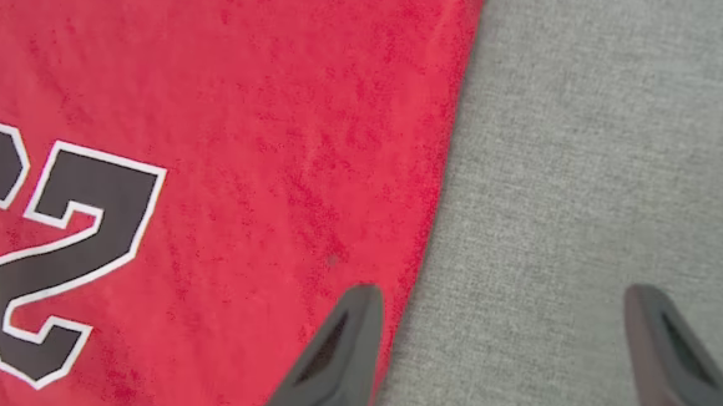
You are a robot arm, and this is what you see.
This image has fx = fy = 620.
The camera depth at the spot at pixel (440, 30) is 220 mm.
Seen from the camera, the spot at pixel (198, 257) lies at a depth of 217 mm.
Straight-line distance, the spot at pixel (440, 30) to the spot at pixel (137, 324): 143 mm.
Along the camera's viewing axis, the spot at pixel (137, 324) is 216 mm out.
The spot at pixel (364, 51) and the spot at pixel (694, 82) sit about 116 mm from each other.
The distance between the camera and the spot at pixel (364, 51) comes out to 224 mm.
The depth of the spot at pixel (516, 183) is 199 mm.
